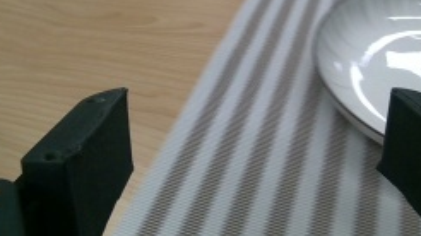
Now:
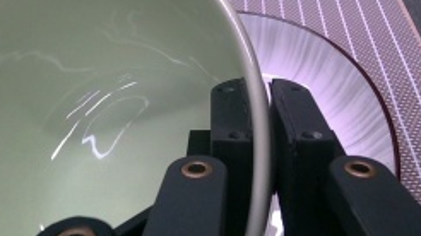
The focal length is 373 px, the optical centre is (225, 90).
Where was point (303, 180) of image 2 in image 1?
on the gripper
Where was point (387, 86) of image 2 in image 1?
out of view
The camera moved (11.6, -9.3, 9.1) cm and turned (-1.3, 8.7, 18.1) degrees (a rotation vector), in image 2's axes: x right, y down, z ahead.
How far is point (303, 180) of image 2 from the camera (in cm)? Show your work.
In image 1: it moves with the camera, so can't triangulate
Depth by eye ≈ 7.5 cm
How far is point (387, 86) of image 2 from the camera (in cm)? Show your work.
In image 1: out of view, so can't triangulate
Depth by eye ≈ 20.4 cm
